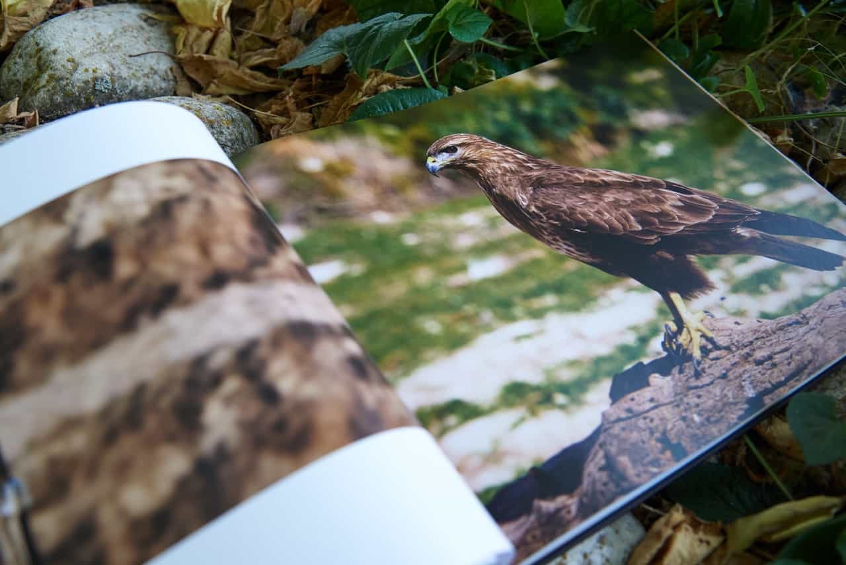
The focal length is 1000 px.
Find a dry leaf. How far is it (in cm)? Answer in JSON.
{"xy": [227, 76], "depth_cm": 60.1}
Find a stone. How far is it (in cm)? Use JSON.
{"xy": [220, 122], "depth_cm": 54.6}
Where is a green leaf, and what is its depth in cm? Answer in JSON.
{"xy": [359, 42], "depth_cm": 53.2}
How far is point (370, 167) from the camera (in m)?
0.49
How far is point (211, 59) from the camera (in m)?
0.60
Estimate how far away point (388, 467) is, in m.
0.37
